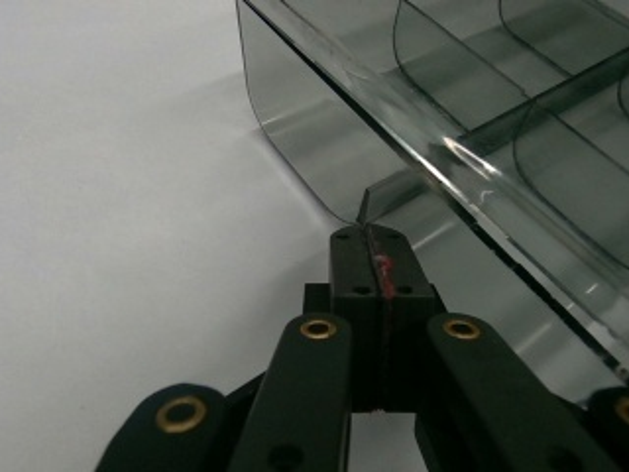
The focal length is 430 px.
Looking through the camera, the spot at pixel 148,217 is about 12.8 centimetres away.
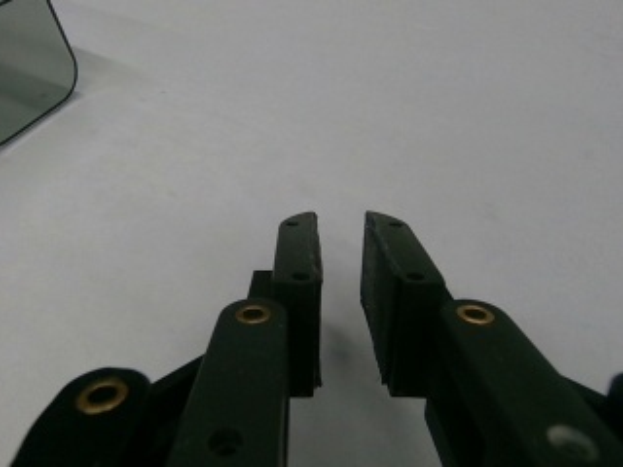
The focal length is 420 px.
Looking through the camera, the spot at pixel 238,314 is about 7.0 centimetres away.
